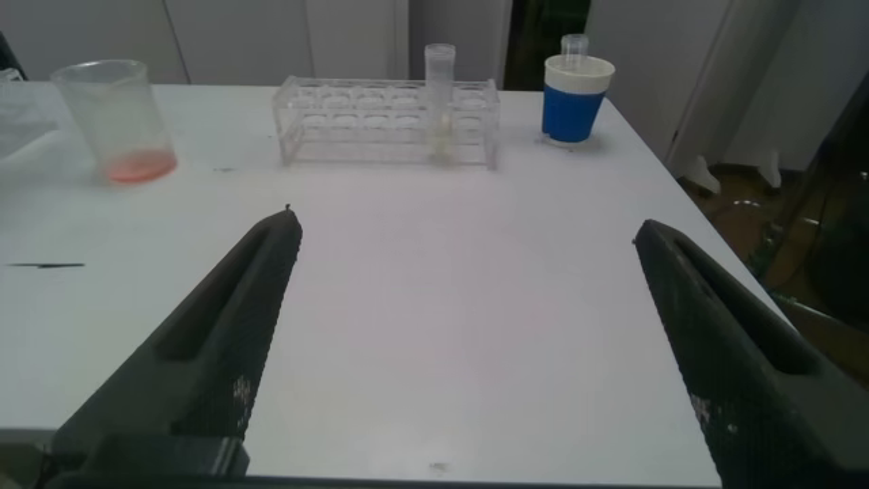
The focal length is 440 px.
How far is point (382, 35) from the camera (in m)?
1.074
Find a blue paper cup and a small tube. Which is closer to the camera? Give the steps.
Blue paper cup: pixel (575, 88), depth ≈ 48.8 cm
Small tube: pixel (439, 52), depth ≈ 44.1 cm
Comparison: 44.1 < 48.8
Closer to the camera: small tube
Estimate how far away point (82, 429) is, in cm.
6.3
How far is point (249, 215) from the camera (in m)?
0.418
